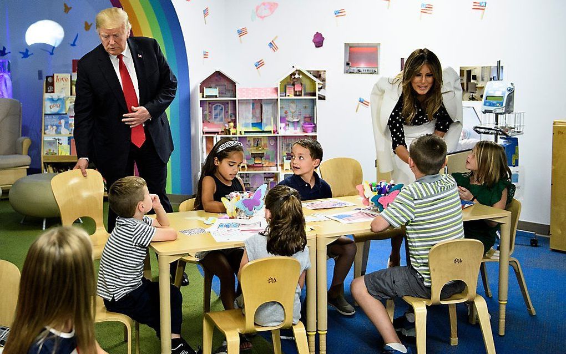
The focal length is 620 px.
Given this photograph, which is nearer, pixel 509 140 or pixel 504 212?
pixel 504 212

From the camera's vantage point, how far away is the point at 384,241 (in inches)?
209

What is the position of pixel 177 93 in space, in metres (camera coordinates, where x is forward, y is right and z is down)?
(6.48, -1.10, -0.87)

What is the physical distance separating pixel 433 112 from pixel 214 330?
1892mm

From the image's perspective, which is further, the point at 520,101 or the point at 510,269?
the point at 520,101

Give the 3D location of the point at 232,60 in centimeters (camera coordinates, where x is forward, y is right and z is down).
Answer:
(657, -53, -124)

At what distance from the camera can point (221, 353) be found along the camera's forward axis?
2943 millimetres

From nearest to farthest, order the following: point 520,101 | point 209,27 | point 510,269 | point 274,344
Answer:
point 274,344 < point 510,269 < point 520,101 < point 209,27

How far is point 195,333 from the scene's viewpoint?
11.0 ft

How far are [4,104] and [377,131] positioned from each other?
4.79 meters

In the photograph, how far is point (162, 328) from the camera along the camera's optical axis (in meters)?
2.65

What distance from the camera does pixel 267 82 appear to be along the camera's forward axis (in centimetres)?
651

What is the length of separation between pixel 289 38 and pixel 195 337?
152 inches

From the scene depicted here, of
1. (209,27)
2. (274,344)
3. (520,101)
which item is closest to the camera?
(274,344)

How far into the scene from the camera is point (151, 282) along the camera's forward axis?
282 cm

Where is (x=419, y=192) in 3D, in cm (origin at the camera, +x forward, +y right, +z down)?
(286, 63, 7)

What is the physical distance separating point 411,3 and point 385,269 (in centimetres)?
362

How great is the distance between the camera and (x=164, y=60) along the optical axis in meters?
3.80

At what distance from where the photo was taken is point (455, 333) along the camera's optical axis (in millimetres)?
3242

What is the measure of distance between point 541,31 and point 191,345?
388 cm

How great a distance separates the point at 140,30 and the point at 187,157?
4.67 ft

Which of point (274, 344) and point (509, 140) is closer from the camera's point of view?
point (274, 344)

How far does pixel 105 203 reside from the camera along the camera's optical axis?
7023 millimetres
